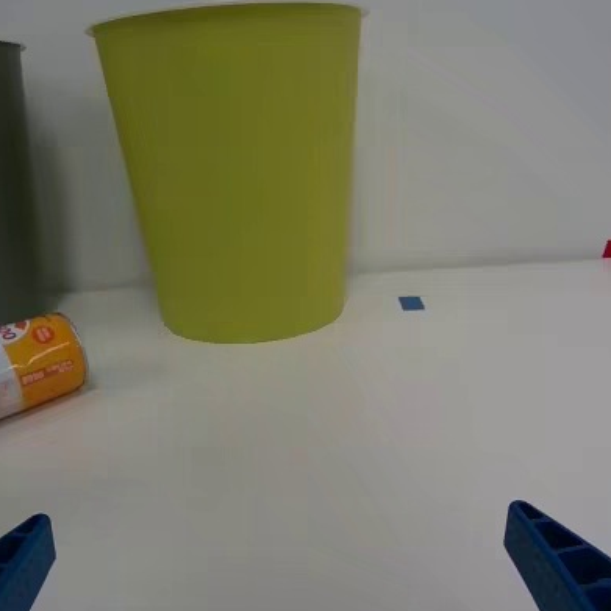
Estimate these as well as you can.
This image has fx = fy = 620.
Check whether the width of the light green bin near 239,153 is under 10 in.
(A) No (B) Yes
B
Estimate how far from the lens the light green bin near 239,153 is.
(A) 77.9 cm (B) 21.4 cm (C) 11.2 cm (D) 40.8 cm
D
